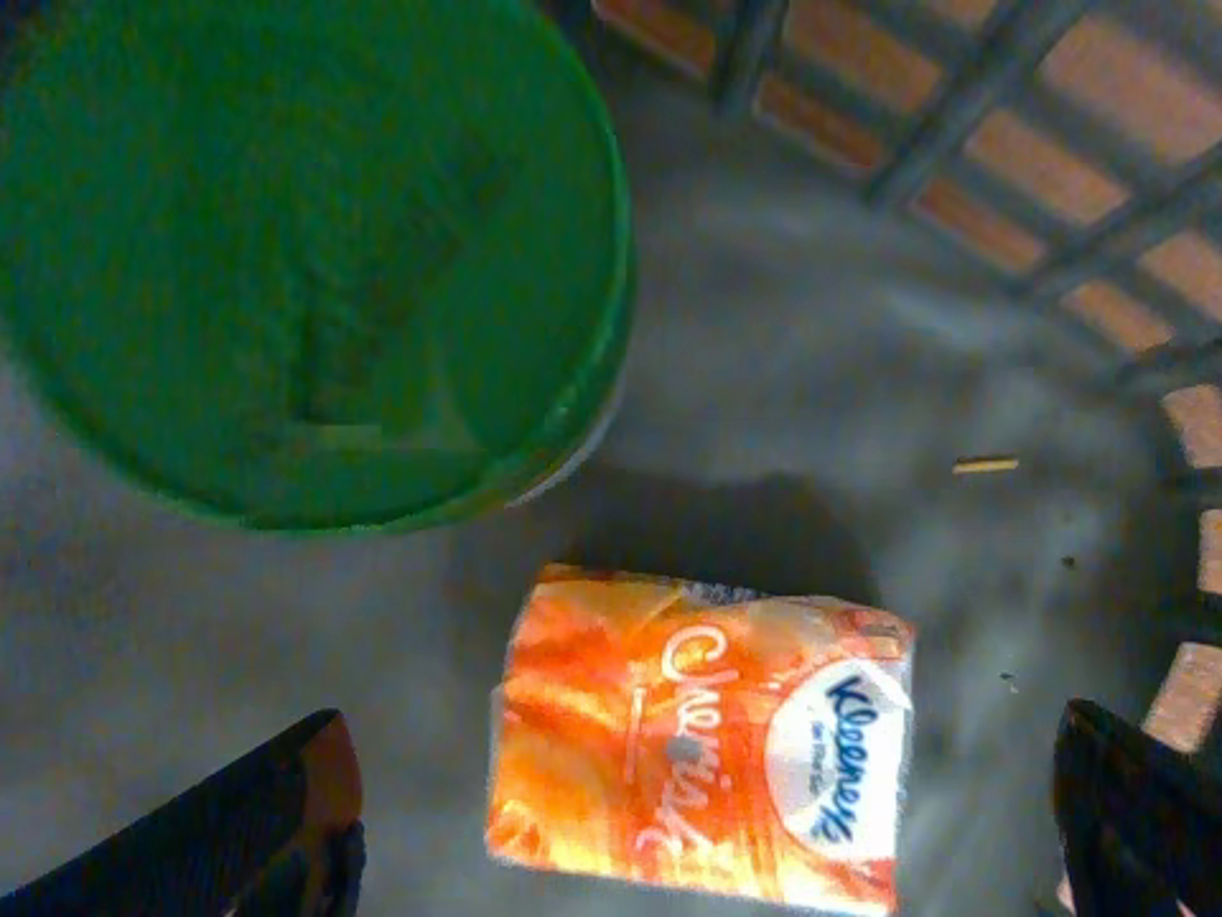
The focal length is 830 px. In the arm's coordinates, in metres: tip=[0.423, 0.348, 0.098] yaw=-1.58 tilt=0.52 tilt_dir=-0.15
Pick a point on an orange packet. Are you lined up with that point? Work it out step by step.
Orange packet: pixel (703, 701)
Spot straight below the gripper: (681, 666)
Gap right in the image ≈ 0.004 m
Gap up in the image ≈ -0.006 m
Image right, in the arm's axes = (cos(yaw), sin(yaw)) = (cos(-1.58), sin(-1.58)) = (-0.009, -1.000)
Image up, in the arm's axes = (-sin(yaw), cos(yaw)) = (1.000, -0.009)
Move = gap right · image right + gap up · image up = 0.004 · (-0.009, -1.000) + (-0.006) · (1.000, -0.009) = (-0.006, -0.004) m
Target = tip + move = (0.423, 0.348) + (-0.006, -0.004) = (0.417, 0.344) m
Distance to move = √((-0.006)² + (-0.004)²) = 0.007 m
Lined up (within 0.02 m)? 0.007 < 0.02, so yes
